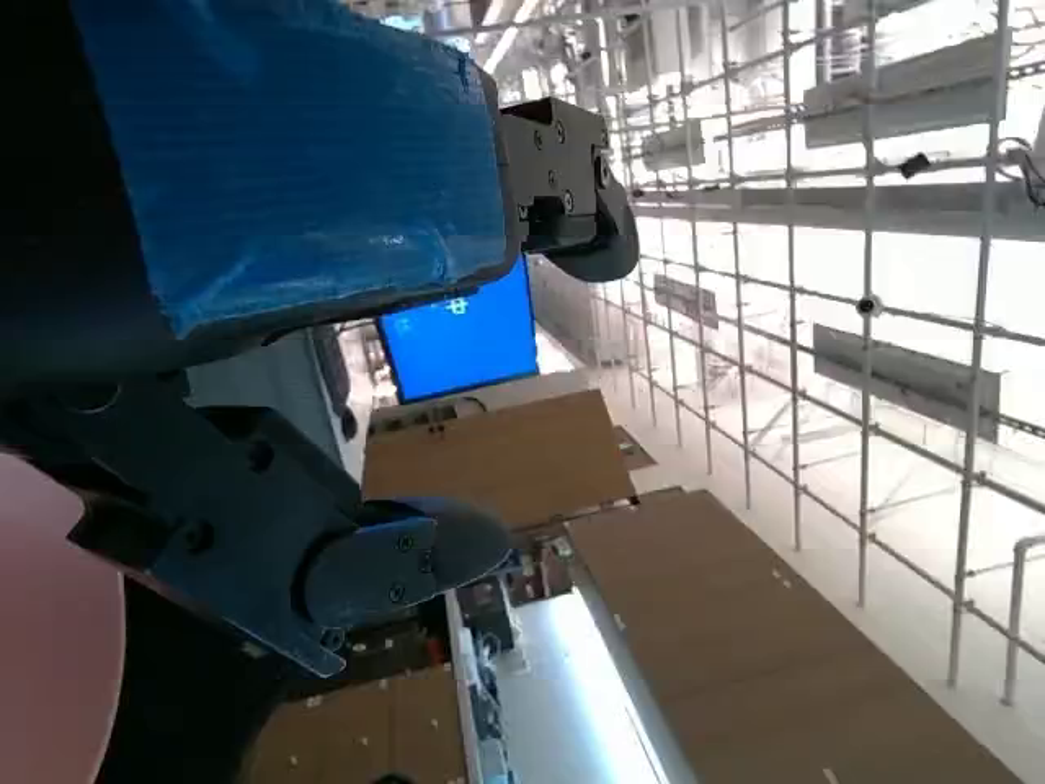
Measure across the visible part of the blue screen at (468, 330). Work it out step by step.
Real size ≈ 33.0 cm
Edges: (384, 351), (533, 314)
Apparent size = √((533 - 384)² + (351 - 314)²) = 154 px
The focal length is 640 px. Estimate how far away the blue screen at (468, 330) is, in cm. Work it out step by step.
Depth = focal length · real size / apparent size = 640 · 33.0 / 154 = 137.1 cm
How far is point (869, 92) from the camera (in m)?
2.439
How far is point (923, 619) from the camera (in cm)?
270.9
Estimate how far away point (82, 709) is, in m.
0.275
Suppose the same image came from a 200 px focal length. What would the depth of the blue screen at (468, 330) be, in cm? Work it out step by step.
Depth = focal length · real size / apparent size = 200 · 33.0 / 154 = 42.9 cm
